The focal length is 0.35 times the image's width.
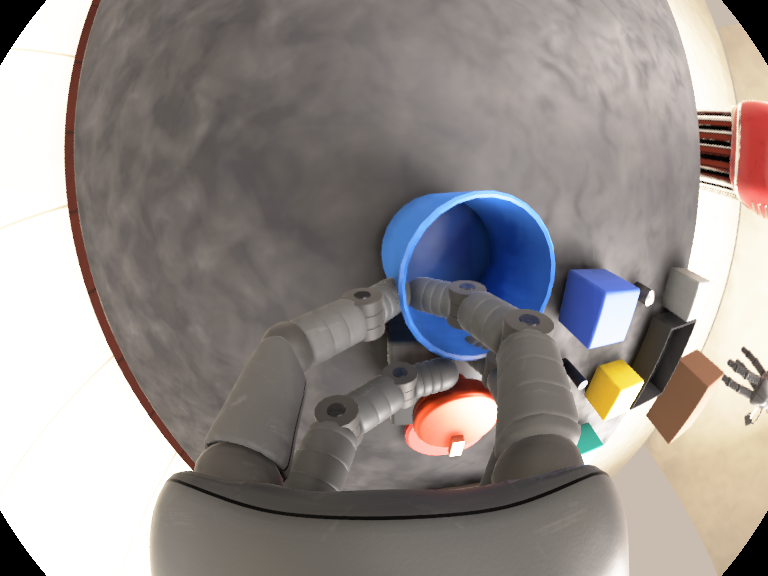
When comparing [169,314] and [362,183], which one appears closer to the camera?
[362,183]

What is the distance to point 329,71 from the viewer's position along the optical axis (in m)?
0.133

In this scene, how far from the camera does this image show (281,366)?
0.063m

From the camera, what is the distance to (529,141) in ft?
0.496

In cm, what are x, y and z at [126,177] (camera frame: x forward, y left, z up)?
(14.7, 23.5, 10.1)

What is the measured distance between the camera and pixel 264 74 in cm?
13.0

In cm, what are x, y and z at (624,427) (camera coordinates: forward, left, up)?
(184.7, -271.7, -157.6)

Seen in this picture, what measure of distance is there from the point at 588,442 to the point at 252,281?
0.445 meters

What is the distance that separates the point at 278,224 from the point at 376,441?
0.795 feet

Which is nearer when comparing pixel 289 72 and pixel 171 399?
pixel 289 72

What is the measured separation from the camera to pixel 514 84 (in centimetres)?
13.5

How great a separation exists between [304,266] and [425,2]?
8.63 inches

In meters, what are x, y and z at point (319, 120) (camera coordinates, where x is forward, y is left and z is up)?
(0.147, 0.042, 0.109)

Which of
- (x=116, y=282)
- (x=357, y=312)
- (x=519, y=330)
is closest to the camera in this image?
(x=519, y=330)

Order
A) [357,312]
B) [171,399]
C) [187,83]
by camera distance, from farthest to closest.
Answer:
[171,399], [187,83], [357,312]

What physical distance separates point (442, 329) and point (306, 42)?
211mm

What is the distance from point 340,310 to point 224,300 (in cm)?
15.6

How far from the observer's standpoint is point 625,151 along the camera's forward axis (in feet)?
0.479

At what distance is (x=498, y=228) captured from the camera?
6.04 inches

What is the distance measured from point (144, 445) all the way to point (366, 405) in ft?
1.344

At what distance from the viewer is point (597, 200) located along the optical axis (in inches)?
6.51

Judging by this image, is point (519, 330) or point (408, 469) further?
point (408, 469)

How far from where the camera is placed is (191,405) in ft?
0.821
